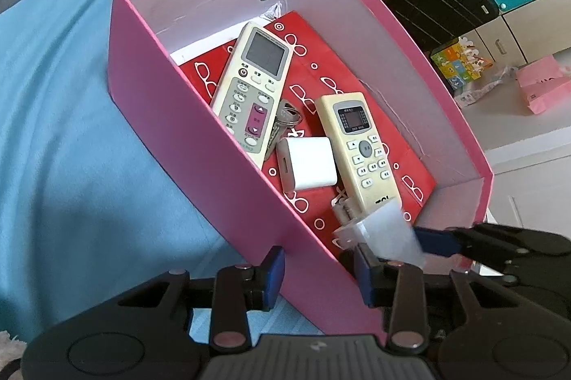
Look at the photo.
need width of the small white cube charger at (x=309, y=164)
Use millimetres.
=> 44
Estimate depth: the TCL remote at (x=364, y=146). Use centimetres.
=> 25.0
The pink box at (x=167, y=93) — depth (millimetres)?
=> 126
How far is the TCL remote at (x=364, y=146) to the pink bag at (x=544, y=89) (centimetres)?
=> 135.2
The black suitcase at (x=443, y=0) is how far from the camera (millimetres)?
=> 1130
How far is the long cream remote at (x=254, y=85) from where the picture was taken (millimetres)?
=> 219
